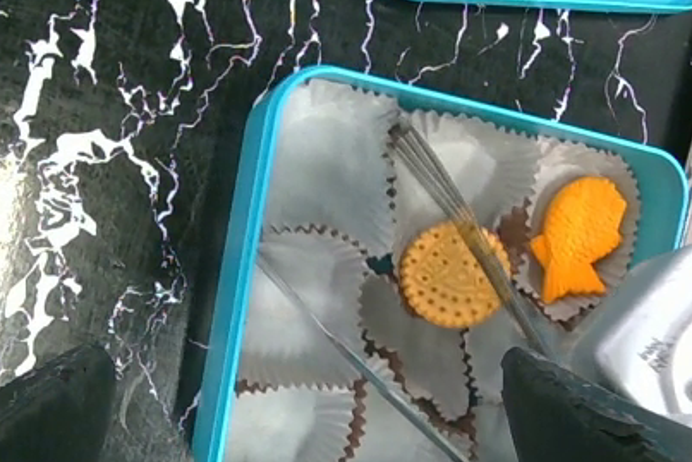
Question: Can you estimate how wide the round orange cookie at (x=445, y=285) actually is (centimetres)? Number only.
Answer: 3.6

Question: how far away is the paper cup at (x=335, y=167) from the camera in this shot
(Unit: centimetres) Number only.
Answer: 28.1

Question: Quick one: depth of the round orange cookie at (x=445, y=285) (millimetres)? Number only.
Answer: 293

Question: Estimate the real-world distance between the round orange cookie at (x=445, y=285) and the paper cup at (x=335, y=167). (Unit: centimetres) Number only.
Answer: 7.0

